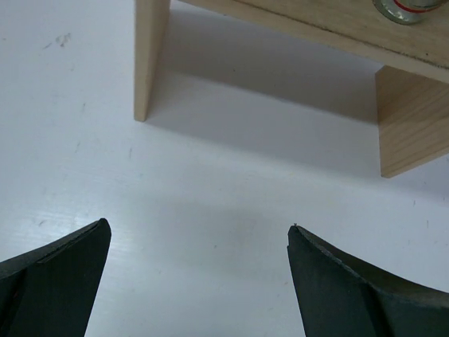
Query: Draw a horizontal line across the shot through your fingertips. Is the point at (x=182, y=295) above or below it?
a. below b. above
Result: a
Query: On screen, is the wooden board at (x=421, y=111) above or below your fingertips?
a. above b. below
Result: a
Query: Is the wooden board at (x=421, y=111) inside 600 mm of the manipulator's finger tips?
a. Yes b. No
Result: a
